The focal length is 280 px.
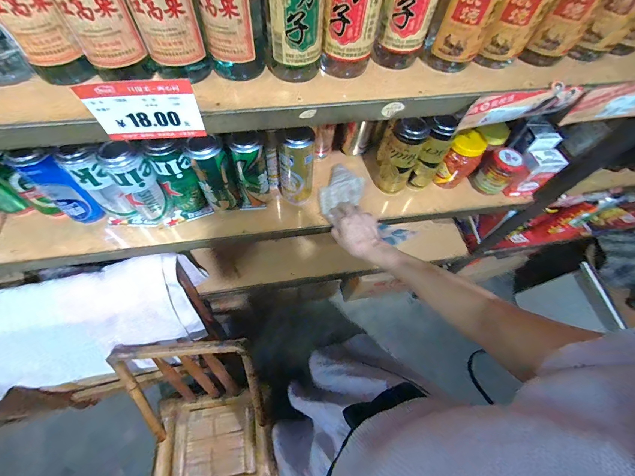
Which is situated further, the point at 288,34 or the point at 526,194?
the point at 526,194

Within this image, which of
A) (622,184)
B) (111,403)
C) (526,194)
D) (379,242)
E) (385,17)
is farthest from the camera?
(111,403)

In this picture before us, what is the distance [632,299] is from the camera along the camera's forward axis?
101.1cm

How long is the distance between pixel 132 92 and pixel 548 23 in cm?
48.7

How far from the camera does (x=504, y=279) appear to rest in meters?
1.478

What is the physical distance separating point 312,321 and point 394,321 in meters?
0.386

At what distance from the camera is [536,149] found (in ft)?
1.988

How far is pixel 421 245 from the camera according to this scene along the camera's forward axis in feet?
3.362

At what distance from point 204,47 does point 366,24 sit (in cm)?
18.0

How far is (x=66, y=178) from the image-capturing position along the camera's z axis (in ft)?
1.538

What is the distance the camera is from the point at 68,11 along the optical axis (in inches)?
9.98

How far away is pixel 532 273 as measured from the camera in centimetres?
135.6

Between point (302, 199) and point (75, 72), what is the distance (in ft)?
1.312

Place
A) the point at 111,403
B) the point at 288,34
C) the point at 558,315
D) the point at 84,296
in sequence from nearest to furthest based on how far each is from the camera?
the point at 288,34 → the point at 84,296 → the point at 111,403 → the point at 558,315

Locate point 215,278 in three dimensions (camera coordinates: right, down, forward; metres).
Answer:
(-0.309, 0.123, 0.852)

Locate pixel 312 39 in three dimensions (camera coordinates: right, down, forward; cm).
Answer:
(-0.6, -21.3, 30.1)

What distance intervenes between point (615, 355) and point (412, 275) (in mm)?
269

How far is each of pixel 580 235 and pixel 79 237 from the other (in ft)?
5.055

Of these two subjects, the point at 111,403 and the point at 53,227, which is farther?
the point at 111,403

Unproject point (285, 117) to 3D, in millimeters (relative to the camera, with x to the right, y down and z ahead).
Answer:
(-38, -140, 328)

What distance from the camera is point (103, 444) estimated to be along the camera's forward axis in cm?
109.4

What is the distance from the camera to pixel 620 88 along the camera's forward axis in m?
0.379

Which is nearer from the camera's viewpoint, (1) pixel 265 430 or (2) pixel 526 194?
(2) pixel 526 194
